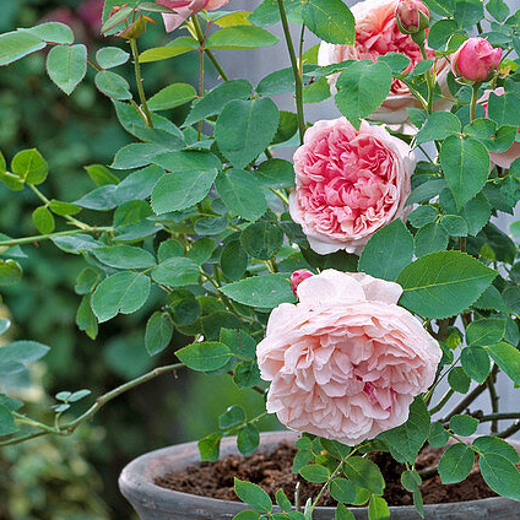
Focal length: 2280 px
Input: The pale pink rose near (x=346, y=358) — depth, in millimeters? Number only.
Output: 1132
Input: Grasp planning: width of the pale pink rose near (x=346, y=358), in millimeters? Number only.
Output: 86
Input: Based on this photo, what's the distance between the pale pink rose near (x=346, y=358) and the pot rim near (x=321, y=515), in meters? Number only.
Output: 0.161
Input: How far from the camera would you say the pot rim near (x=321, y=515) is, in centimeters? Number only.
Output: 126.4
